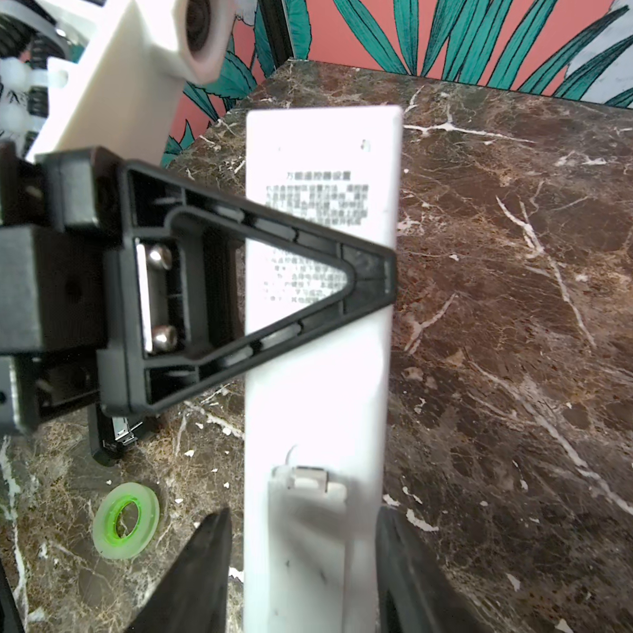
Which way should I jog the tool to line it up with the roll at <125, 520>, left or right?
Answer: left
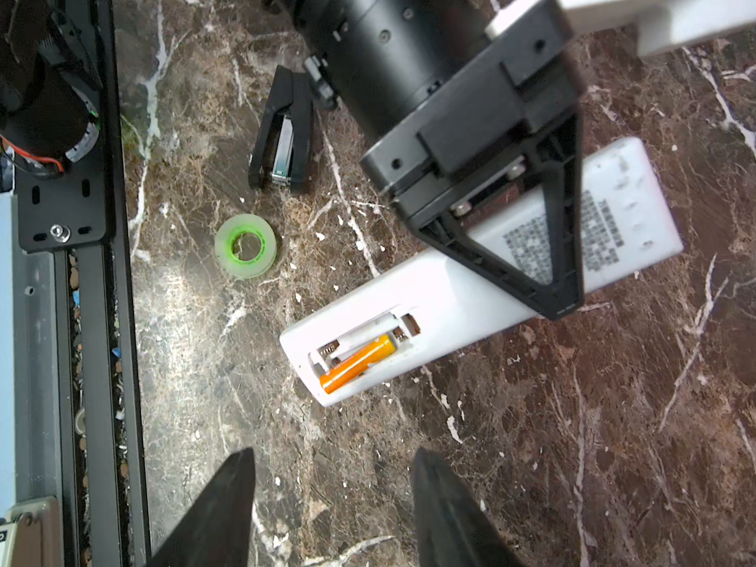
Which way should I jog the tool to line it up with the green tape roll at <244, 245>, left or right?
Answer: left
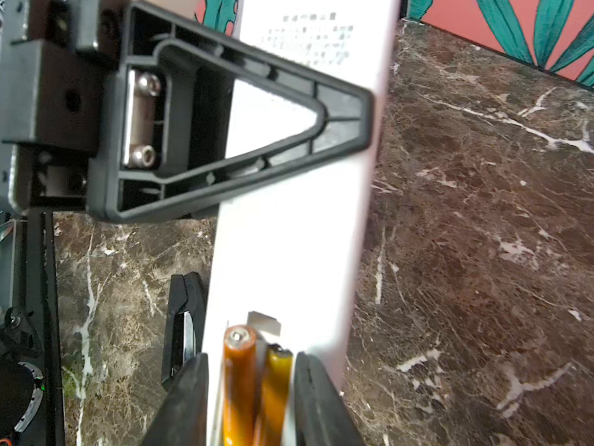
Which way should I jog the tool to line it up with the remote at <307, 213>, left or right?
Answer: right
